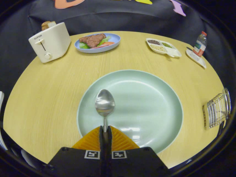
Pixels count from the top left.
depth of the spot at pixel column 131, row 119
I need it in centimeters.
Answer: 16.0 cm.
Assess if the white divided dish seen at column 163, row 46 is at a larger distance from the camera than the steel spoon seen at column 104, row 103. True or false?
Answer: True.
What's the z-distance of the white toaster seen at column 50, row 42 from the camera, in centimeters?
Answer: 19.5 cm.
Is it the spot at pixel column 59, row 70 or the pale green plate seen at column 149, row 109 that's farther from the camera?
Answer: The spot at pixel column 59, row 70.
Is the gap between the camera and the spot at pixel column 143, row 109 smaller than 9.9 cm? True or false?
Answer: False.
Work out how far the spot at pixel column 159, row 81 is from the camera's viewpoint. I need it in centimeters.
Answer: 19.7 cm.
